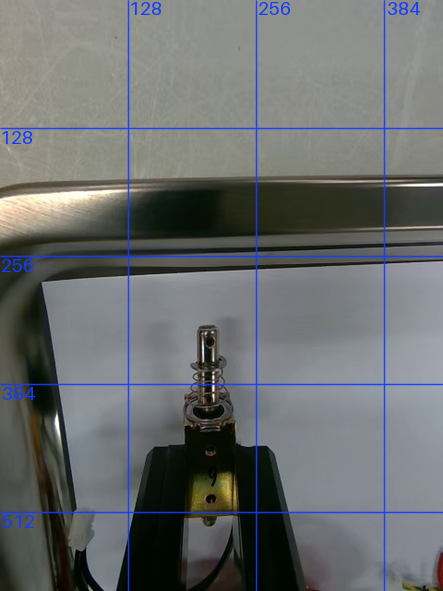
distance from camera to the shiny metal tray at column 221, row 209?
73 mm

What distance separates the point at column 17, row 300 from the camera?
94 mm

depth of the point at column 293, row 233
77 mm

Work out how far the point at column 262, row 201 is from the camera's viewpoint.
74 mm

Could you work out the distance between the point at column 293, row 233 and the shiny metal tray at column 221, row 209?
16 mm

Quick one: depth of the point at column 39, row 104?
92 mm

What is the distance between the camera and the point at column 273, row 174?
103 mm

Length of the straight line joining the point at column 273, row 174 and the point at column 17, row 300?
78 mm

